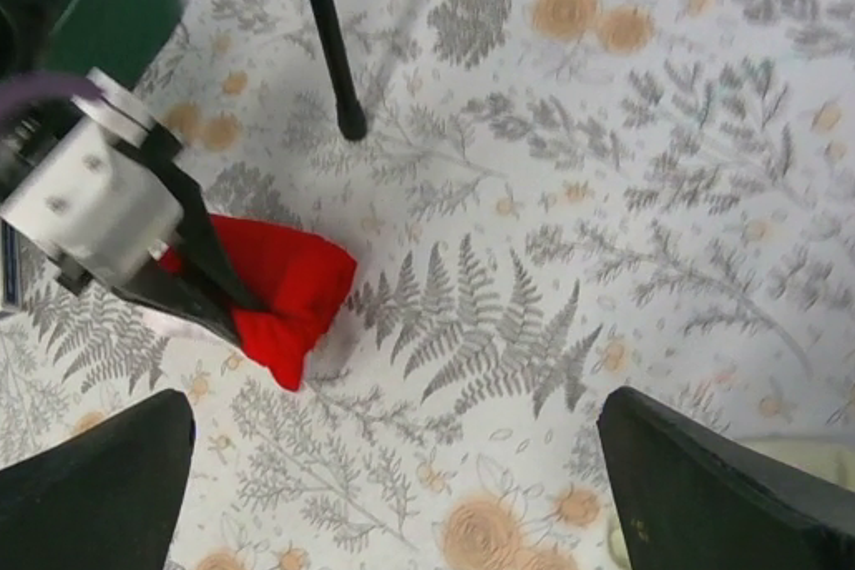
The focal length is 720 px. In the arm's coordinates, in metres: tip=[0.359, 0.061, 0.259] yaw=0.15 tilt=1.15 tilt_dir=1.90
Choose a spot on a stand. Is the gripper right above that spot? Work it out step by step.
Stand: pixel (351, 115)
Spot straight below the gripper: (585, 455)
Error right in the picture ≈ -0.127 m
Error up in the picture ≈ 0.211 m
Picture right, in the arm's axes = (cos(yaw), sin(yaw)) = (cos(0.15), sin(0.15)) = (0.989, 0.149)
Picture up, in the arm's axes = (-sin(yaw), cos(yaw)) = (-0.149, 0.989)
Move = error right * picture right + error up * picture up = -0.127 * (0.989, 0.149) + 0.211 * (-0.149, 0.989) = (-0.157, 0.190) m
New position = tip + move = (0.359, 0.061) + (-0.157, 0.190) = (0.202, 0.251) m
Distance to move = sqrt((-0.157)^2 + 0.190^2) = 0.246 m
Lined up (within 0.02 m)? 0.246 >= 0.02, so no
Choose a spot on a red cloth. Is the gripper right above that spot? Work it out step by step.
Red cloth: pixel (293, 265)
Spot straight below the gripper: (585, 455)
Error right in the picture ≈ -0.153 m
Error up in the picture ≈ 0.110 m
Picture right, in the arm's axes = (cos(yaw), sin(yaw)) = (cos(0.15), sin(0.15)) = (0.989, 0.149)
Picture up, in the arm's axes = (-sin(yaw), cos(yaw)) = (-0.149, 0.989)
Move = error right * picture right + error up * picture up = -0.153 * (0.989, 0.149) + 0.110 * (-0.149, 0.989) = (-0.168, 0.086) m
New position = tip + move = (0.359, 0.061) + (-0.168, 0.086) = (0.191, 0.147) m
Distance to move = sqrt((-0.168)^2 + 0.086^2) = 0.189 m
Lined up (within 0.02 m)? 0.189 >= 0.02, so no
